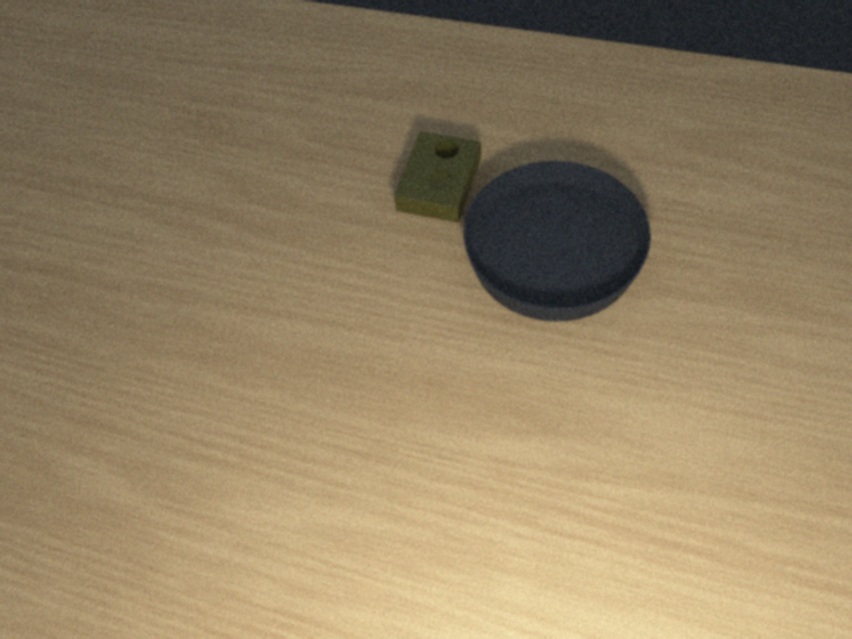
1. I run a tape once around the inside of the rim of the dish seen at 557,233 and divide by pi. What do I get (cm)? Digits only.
14.3
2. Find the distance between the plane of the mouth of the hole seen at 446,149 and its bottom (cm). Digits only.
1.5
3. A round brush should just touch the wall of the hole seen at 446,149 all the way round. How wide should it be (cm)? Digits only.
2.1
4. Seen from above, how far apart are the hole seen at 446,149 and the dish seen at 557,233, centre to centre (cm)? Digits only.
13.0
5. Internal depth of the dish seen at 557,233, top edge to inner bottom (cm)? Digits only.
2.1
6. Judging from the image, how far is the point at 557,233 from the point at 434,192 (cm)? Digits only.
10.7
